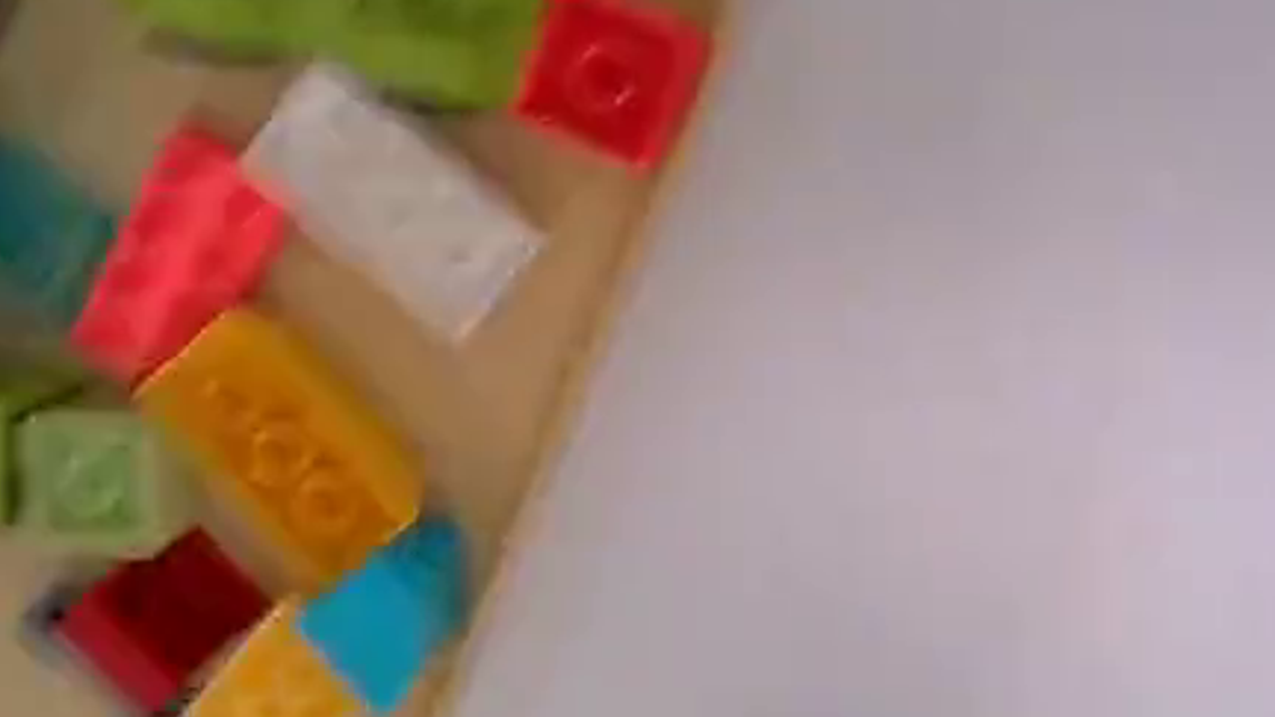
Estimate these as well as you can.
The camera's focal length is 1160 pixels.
Query: Is the breadth of the red brick seen at 612,72 smaller than 6 centimeters?
Result: Yes
Query: How long is the white brick seen at 394,199 in reality?
Result: Around 6.6 centimeters
Query: What's the range from the camera to the yellow-orange brick seen at 287,441?
Result: Around 27.0 centimeters
Query: Determine the distance from the yellow-orange brick seen at 287,441 to the red brick seen at 612,72.
Result: Around 11.6 centimeters
